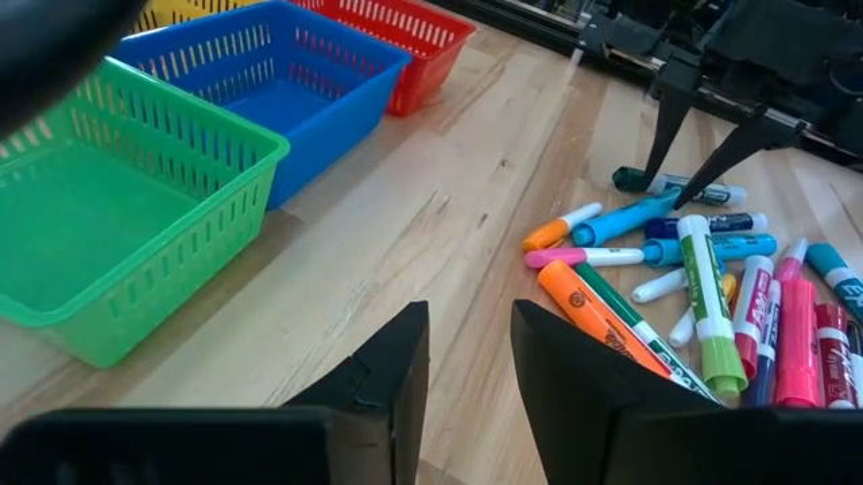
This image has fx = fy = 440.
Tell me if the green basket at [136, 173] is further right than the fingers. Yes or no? no
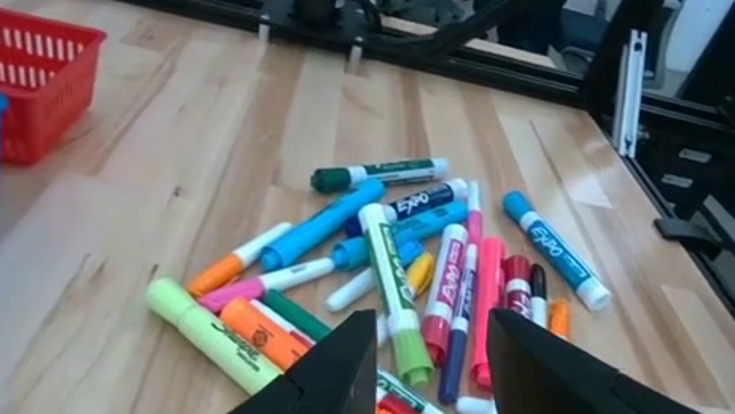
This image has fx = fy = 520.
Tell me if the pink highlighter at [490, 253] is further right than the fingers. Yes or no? yes
